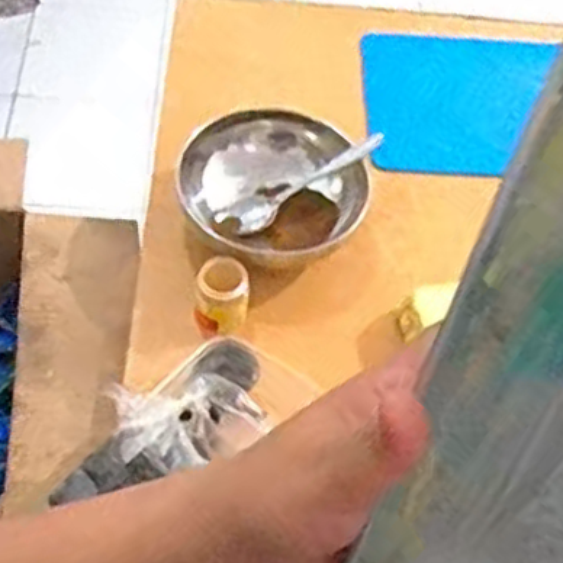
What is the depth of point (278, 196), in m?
0.852
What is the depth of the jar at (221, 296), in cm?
80.6
